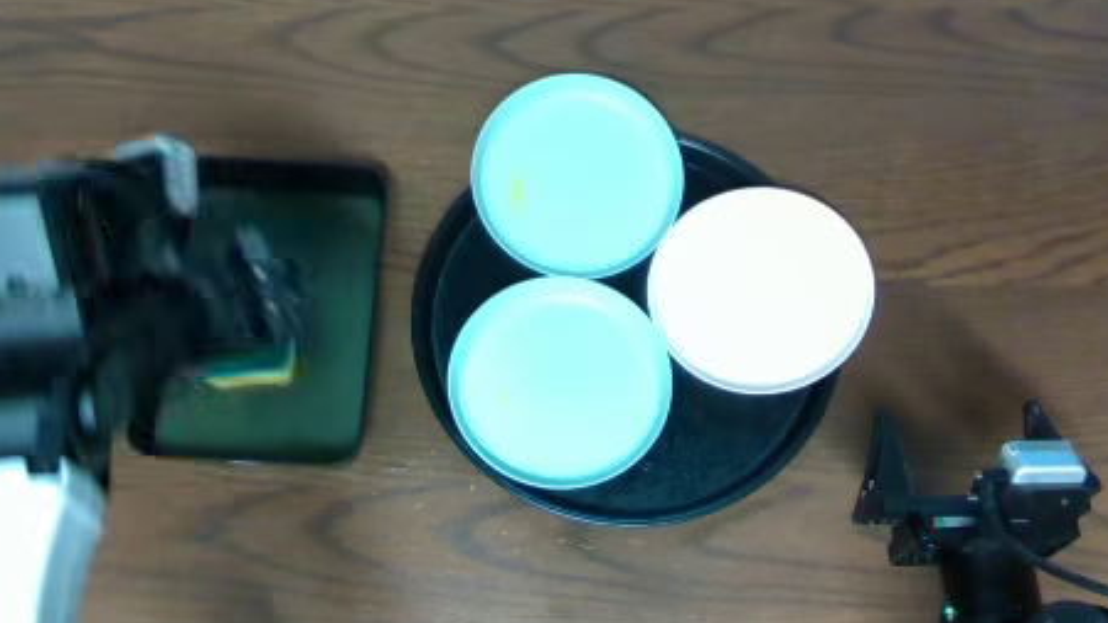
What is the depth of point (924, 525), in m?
0.69
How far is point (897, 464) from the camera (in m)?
0.71
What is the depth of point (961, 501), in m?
0.69
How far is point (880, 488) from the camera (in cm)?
70.1
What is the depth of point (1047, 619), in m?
0.60
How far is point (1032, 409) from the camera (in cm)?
74.6
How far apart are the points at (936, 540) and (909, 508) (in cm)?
2.5
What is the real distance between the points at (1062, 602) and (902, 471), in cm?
13.1
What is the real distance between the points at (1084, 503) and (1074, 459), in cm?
2.9
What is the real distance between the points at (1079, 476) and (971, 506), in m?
0.07
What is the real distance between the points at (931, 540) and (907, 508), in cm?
2.4
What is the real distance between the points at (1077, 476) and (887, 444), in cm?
11.4
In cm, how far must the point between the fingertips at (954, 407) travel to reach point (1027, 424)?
5.0
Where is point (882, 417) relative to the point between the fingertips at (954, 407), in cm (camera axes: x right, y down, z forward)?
-5.3, 0.6, -1.3
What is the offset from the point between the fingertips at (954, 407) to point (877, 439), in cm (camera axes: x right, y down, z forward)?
-5.3, 2.1, -0.4
